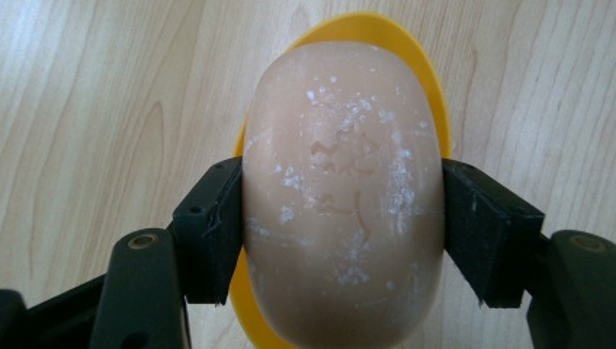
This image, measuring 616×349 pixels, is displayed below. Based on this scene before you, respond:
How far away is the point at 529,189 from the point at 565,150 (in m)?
0.028

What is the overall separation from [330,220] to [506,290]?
4.1 centimetres

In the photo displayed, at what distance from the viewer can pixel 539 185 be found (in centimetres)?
16.0

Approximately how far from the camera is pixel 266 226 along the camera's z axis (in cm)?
7.3

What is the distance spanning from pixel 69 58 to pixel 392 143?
193 mm

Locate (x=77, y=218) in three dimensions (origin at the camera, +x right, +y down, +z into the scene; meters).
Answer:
(-0.126, 0.024, 0.171)

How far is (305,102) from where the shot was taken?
0.075 metres

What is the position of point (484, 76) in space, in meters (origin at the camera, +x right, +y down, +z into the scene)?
(0.092, -0.051, 0.163)

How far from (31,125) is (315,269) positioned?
7.66 inches

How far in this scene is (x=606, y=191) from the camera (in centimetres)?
15.8

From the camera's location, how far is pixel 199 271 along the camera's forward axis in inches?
2.71

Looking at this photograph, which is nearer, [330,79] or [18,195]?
[330,79]

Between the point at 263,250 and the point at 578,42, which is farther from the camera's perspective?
the point at 578,42

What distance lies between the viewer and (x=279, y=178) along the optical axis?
0.236ft

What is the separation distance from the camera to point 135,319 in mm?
49

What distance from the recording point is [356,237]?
0.068 meters

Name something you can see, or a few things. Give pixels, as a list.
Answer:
- yellow dish (407, 50)
